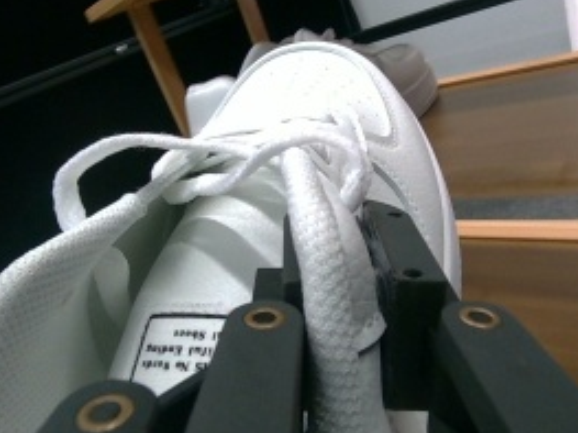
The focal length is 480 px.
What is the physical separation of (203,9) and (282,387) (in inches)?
60.63

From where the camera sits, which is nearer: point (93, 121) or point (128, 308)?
point (128, 308)

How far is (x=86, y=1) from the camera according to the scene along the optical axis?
1189 millimetres

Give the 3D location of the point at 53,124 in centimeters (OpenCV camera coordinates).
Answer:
(-56.0, -22.1, 114.8)

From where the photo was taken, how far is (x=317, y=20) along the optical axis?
1.73 m

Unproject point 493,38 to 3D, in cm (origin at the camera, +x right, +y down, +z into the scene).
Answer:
(71.3, -62.0, 163.3)

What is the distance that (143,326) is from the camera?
0.13m

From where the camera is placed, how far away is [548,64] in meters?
0.39

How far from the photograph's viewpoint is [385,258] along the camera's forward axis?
3.30 inches

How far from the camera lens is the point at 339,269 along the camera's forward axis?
0.08 meters

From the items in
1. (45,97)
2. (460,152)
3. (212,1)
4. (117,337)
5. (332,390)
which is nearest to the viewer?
(332,390)

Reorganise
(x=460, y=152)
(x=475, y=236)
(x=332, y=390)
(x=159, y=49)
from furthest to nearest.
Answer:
(x=475, y=236) → (x=159, y=49) → (x=460, y=152) → (x=332, y=390)

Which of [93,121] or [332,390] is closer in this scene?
[332,390]

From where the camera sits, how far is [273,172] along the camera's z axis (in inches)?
5.90

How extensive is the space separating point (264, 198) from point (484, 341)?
0.301ft

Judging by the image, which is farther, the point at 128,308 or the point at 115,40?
the point at 115,40

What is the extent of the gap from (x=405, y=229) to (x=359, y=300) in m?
0.02

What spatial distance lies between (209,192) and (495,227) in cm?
46.2

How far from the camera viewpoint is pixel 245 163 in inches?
5.91

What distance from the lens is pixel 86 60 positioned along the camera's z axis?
1187mm

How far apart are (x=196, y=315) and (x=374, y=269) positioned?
0.181ft

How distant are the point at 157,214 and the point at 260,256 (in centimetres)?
4.2

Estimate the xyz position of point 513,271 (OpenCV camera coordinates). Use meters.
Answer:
(0.221, 0.054, 0.462)
